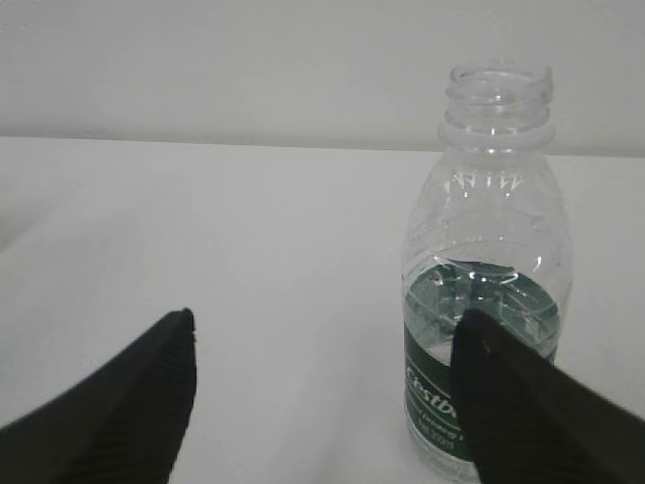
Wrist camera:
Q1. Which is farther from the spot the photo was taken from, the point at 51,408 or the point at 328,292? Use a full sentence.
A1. When the point at 51,408 and the point at 328,292 are compared by camera distance, the farther is the point at 328,292.

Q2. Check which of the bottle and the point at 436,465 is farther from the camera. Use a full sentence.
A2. Given the bottle and the point at 436,465, the farther one from the lens is the bottle.

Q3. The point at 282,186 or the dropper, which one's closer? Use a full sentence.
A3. The camera can't see the dropper from here.

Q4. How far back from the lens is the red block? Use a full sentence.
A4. This image doesn't seem to have a red block in it.

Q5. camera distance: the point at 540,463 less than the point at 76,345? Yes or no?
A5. yes

